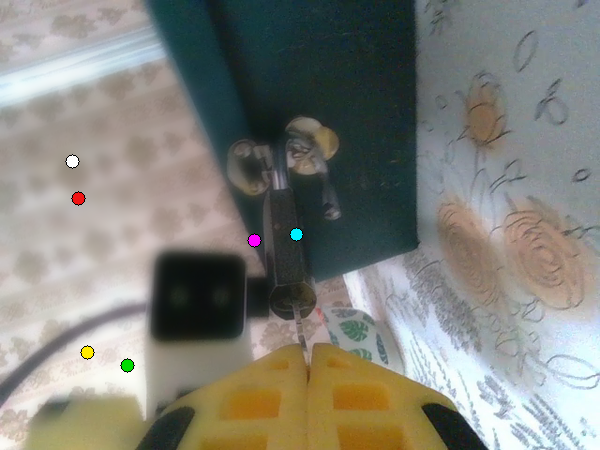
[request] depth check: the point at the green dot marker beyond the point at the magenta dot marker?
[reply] Yes
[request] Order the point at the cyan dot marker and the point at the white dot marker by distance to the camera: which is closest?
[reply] The point at the cyan dot marker
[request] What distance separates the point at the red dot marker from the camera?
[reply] 69.1 cm
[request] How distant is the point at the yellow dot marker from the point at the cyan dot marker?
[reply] 76.4 cm
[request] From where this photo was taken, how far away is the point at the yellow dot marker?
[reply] 69.6 cm
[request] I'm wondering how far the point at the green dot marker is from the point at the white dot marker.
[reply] 40.5 cm
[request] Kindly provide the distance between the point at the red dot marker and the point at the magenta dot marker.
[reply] 67.5 cm
